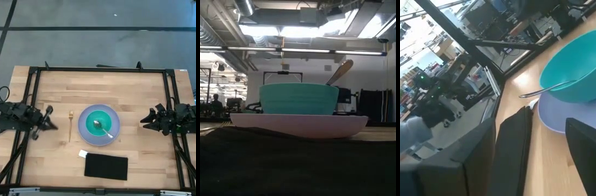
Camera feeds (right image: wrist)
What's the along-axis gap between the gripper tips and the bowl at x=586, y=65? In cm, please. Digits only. 26.2
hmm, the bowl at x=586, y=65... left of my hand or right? right
